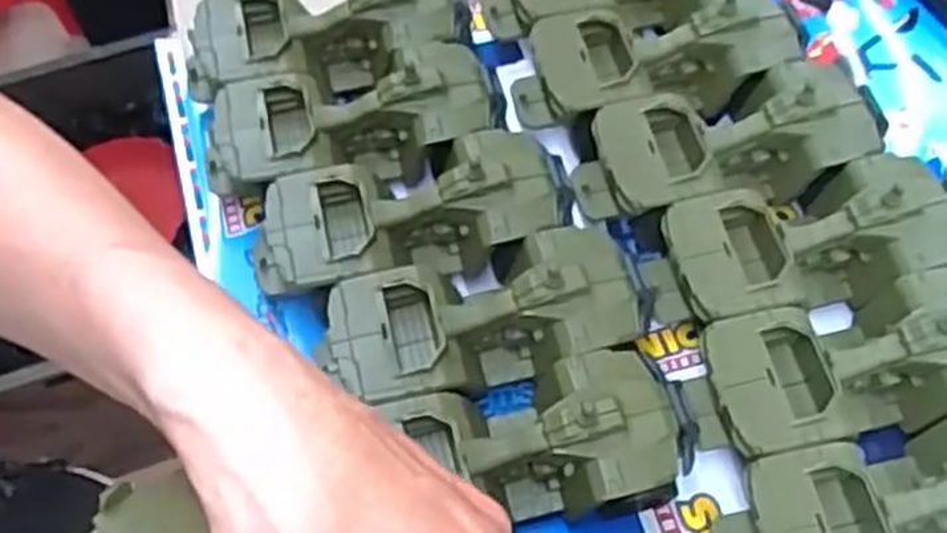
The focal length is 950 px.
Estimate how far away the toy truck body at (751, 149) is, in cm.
61.7
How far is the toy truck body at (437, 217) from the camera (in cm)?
58.9
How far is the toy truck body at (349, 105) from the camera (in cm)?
62.4
